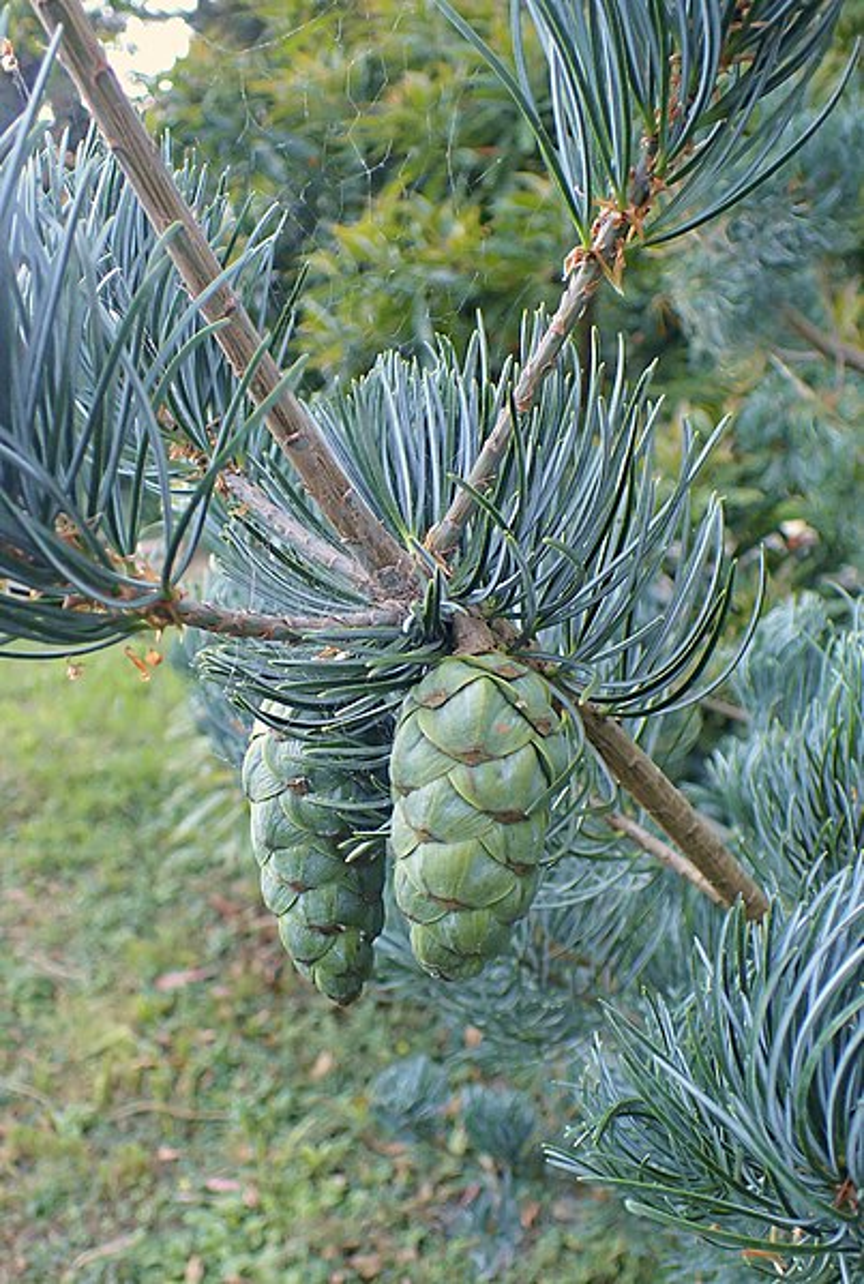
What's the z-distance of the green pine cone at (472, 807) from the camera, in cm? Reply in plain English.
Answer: The camera sees the green pine cone at (472, 807) at a depth of 34.6cm.
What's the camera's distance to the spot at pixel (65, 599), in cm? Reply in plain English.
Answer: The range from the camera to the spot at pixel (65, 599) is 33.4cm.
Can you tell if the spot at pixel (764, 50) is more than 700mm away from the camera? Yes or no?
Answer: No.
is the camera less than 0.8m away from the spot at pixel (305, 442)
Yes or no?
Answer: Yes.
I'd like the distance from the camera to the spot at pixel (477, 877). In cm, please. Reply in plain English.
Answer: From the lens, the spot at pixel (477, 877) is about 34.7cm away.
